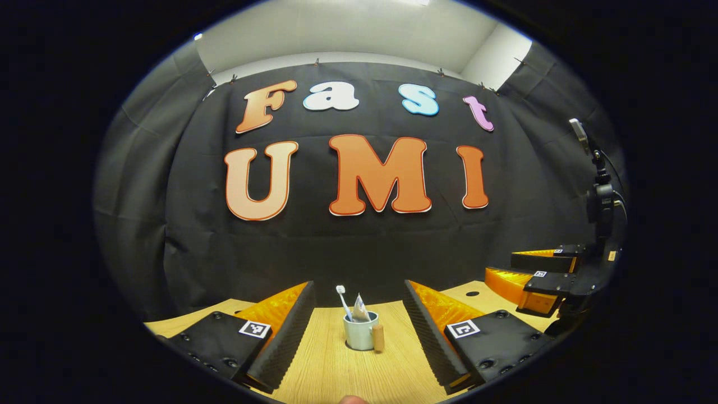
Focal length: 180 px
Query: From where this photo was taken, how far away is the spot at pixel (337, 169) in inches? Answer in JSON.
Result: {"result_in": 23.8}
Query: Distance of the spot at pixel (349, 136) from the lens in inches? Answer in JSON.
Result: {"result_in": 24.3}
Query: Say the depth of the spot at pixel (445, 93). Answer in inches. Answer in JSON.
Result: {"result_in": 27.8}
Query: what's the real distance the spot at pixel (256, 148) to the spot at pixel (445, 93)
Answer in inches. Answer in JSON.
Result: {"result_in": 39.0}
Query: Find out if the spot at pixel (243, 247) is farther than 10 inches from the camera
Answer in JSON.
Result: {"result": true}
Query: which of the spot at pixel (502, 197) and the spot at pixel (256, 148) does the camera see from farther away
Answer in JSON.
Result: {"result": "spot at pixel (502, 197)"}
